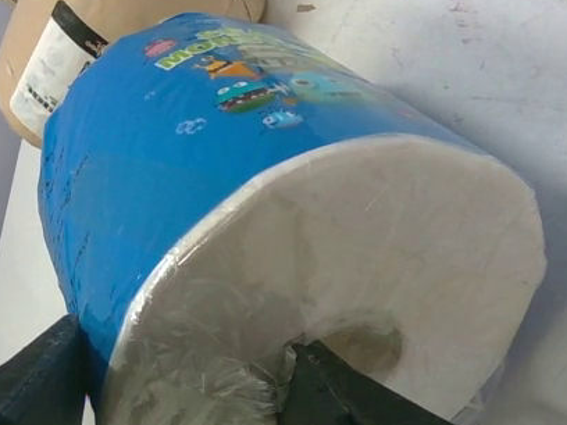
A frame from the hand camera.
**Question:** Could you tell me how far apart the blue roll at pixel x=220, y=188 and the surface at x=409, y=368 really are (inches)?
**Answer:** 2.6

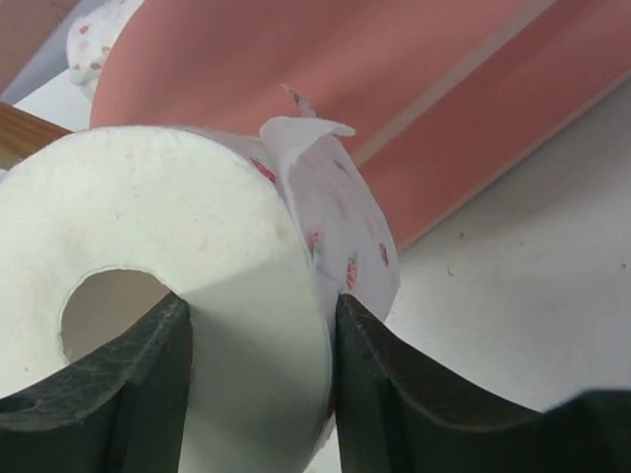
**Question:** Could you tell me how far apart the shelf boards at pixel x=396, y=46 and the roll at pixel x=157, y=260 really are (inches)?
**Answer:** 7.0

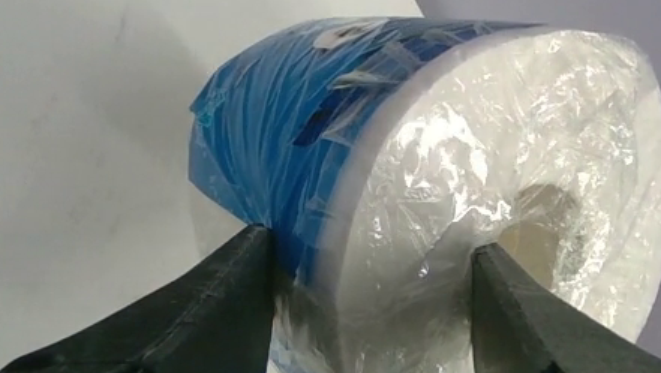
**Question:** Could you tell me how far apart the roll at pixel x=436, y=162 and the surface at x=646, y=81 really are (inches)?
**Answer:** 2.5

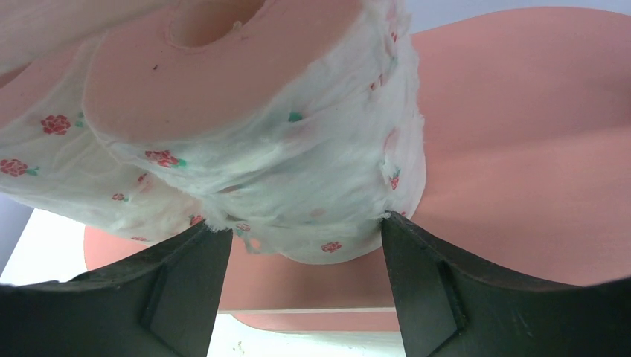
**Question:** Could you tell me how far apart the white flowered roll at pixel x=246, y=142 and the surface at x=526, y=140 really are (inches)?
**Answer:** 5.8

